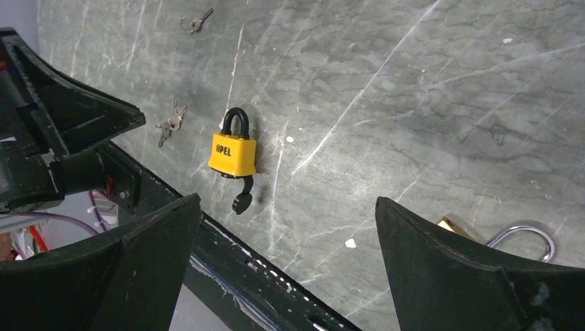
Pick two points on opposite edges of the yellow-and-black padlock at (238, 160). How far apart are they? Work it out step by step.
Real size: about 4.6 cm
Edge pixels: (210, 160), (254, 161)
Size in pixels = sqrt((254 - 210)^2 + (161 - 160)^2) = 44 px
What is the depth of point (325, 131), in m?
0.254
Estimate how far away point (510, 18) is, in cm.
17.3
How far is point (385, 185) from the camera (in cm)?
23.3
